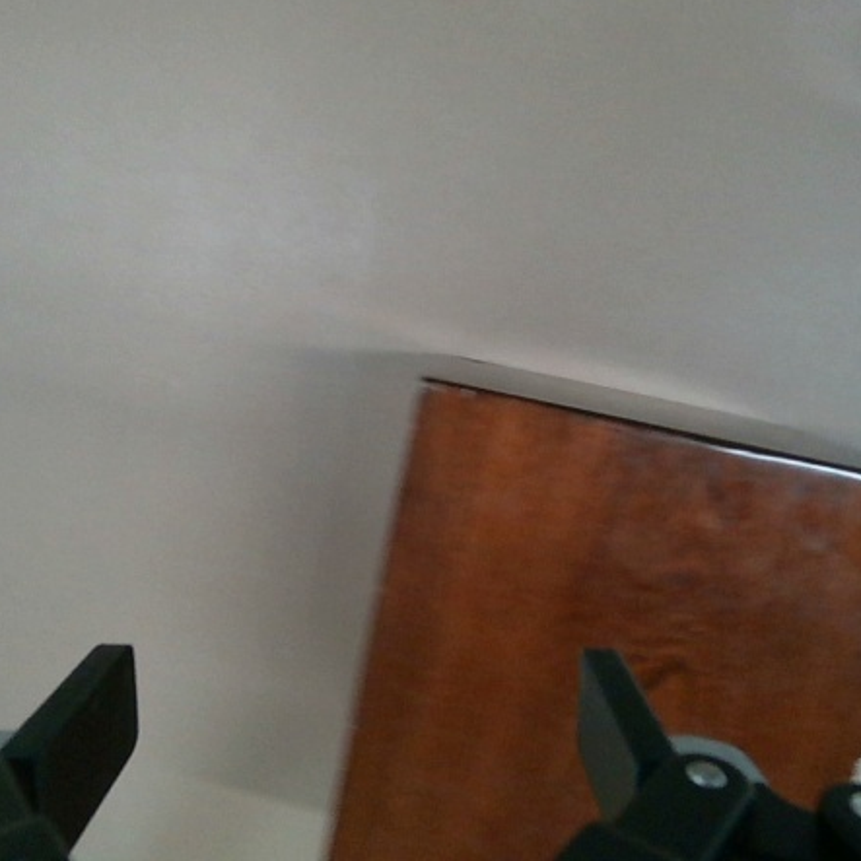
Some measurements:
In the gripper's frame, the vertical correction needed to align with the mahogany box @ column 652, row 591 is 51 mm down.
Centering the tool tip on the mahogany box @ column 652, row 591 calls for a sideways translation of 134 mm right.
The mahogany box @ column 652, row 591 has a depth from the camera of 377 mm.
